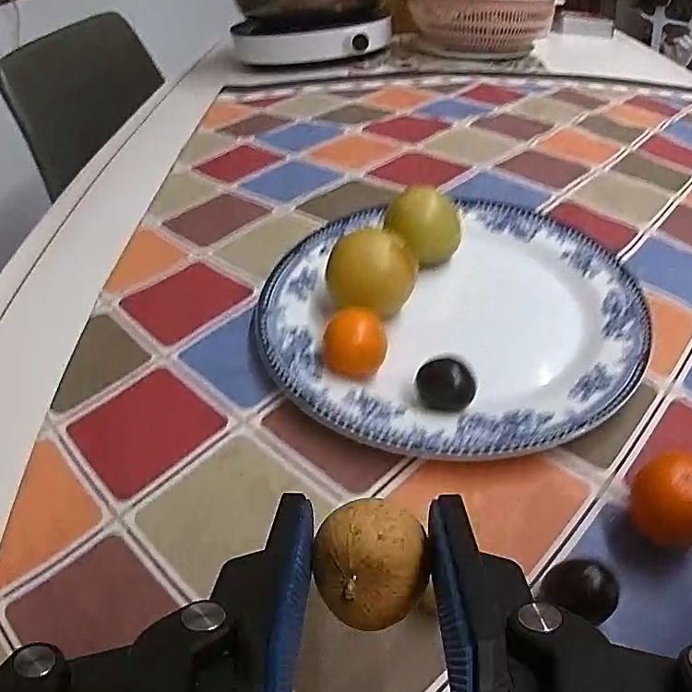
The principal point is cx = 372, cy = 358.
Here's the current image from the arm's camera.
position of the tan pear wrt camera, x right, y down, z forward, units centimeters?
(0.0, 3.8, 10.6)
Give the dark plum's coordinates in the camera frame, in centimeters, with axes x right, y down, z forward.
(3.2, 0.7, 24.7)
